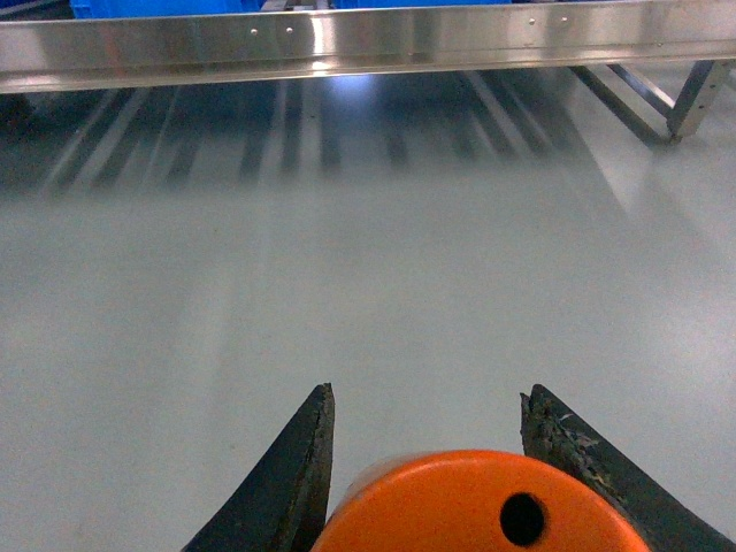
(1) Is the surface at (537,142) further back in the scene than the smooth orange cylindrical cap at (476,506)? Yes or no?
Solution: yes
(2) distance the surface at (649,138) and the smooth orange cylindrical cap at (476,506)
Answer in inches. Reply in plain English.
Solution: Between the surface at (649,138) and the smooth orange cylindrical cap at (476,506), the distance is 56.6 in.
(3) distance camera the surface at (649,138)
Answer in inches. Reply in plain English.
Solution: The surface at (649,138) sits 48.2 in from the camera.
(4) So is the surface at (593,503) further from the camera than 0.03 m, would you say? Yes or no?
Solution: yes
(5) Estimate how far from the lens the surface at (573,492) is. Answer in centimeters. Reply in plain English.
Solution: From the viewpoint of this photo, the surface at (573,492) is 6.7 cm away.
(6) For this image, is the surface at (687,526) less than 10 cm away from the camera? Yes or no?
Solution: yes
